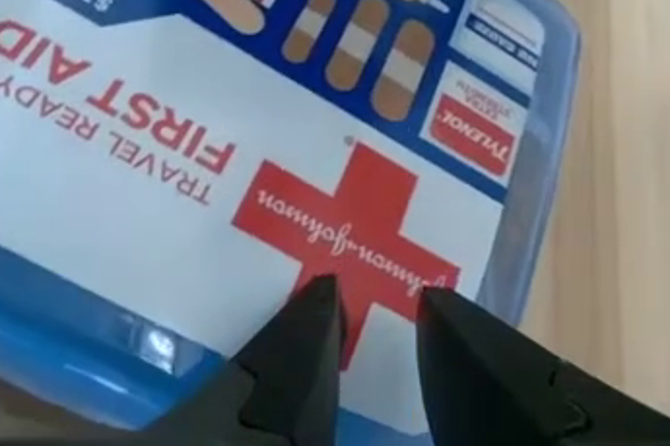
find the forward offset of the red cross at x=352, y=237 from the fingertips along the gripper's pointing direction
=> 1.1 cm
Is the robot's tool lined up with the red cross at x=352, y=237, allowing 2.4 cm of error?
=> yes
